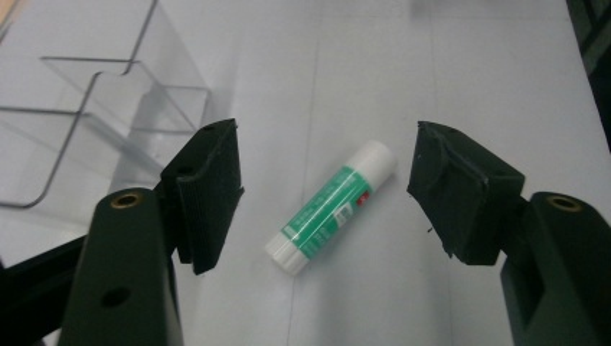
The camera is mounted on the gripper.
1. Looking at the picture, what's the actual width of the glue stick? Tell me briefly.
Just about 2.4 centimetres.
2. The glue stick length? Tell me briefly.
Looks like 9.5 centimetres.
3. Work out how far the glue stick is from the camera's viewpoint. Answer in a sentence.
It's about 18.3 centimetres away.
